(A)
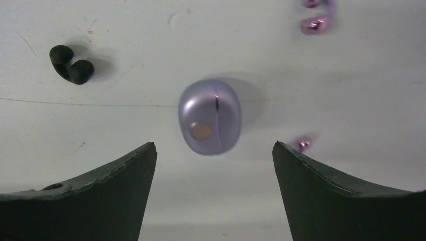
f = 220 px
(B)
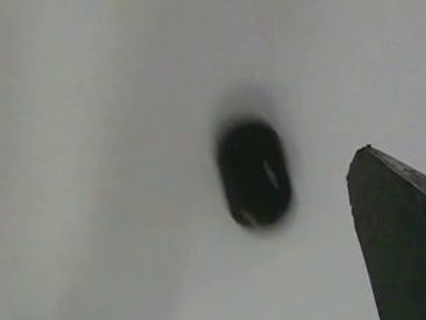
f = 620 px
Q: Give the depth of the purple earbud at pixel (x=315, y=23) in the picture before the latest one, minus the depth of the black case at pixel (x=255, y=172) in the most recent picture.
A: -204 mm
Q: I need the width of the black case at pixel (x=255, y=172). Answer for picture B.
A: 38 mm
